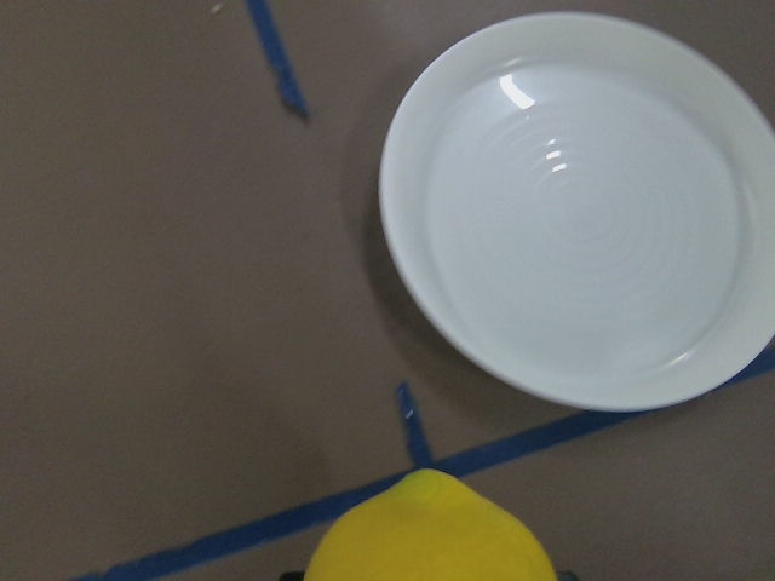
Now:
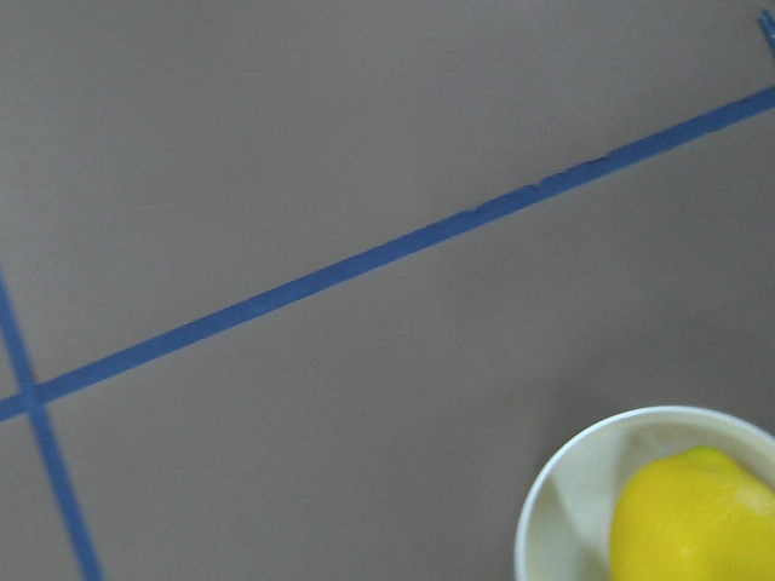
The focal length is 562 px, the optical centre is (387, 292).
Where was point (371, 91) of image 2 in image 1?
out of view
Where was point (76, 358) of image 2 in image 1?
out of view
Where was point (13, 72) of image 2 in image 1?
out of view
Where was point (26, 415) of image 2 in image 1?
out of view
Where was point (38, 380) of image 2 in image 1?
out of view
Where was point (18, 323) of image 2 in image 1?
out of view
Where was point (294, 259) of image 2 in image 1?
out of view
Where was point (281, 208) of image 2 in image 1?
out of view
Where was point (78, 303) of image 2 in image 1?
out of view
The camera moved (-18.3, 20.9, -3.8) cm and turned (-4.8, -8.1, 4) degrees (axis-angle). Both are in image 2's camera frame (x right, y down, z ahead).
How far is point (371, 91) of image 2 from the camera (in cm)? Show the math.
Same point in image 1: out of view, so can't triangulate
Estimated depth ~ 28.1 cm
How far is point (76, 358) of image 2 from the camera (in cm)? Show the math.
Same point in image 1: out of view, so can't triangulate
Estimated depth ~ 27.7 cm
